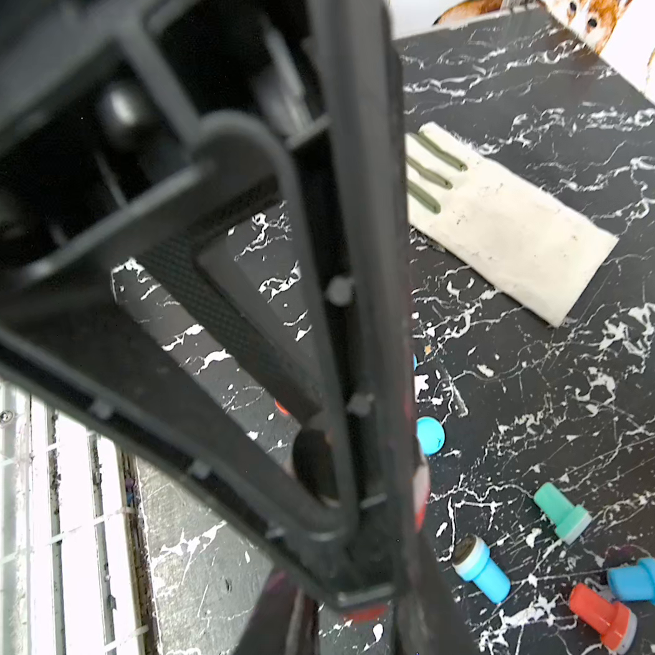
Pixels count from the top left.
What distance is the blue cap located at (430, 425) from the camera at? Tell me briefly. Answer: Roughly 337 mm from the viewpoint.
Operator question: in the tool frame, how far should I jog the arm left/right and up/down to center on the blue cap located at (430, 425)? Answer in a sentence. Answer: It's 54 mm to the right and 151 mm down in the gripper's frame.
